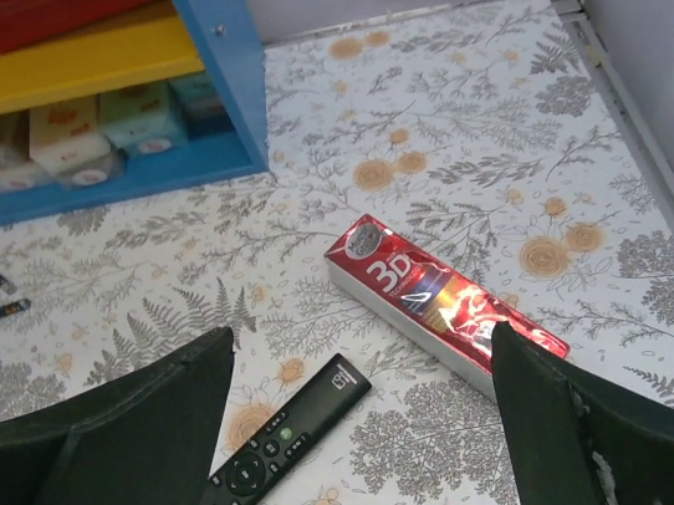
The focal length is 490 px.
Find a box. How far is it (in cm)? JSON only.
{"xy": [449, 315], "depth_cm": 36.2}
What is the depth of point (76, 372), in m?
0.43
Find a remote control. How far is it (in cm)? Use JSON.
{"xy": [336, 388], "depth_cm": 37.5}
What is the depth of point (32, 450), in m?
0.06
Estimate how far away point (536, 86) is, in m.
0.52
